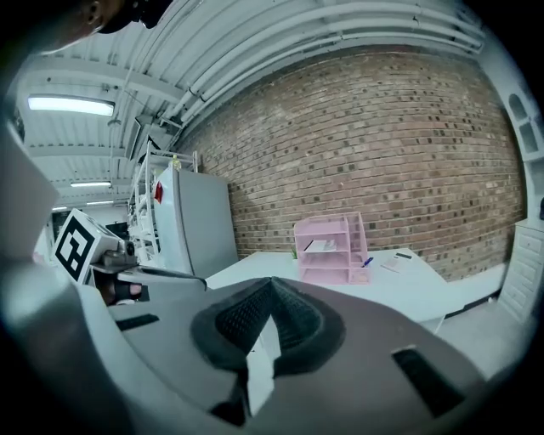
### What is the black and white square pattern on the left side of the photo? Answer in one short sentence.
It is a fiducial marker of the kind used for camera tracking.

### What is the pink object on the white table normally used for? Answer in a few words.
Holding papers and desk supplies

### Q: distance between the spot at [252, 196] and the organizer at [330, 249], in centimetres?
83.0 cm

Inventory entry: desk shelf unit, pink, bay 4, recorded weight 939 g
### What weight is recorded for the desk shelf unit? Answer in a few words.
939 g

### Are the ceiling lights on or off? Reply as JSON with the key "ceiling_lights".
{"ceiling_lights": "on"}

